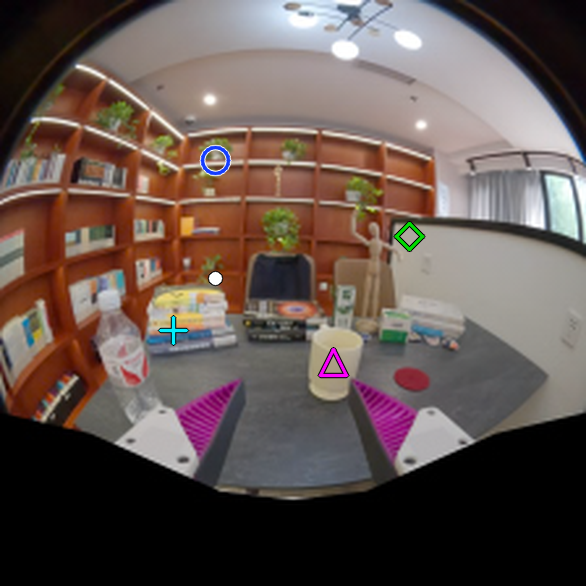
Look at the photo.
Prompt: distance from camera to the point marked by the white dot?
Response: 268.8 centimetres.

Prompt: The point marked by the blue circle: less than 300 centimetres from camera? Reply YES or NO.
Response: YES.

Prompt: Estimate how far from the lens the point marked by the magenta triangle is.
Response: 35.3 centimetres.

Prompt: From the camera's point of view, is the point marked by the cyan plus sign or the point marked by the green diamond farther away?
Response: The point marked by the green diamond.

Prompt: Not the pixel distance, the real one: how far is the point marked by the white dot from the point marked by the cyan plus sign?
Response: 229.1 centimetres.

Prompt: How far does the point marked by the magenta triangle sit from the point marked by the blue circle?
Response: 258.3 centimetres.

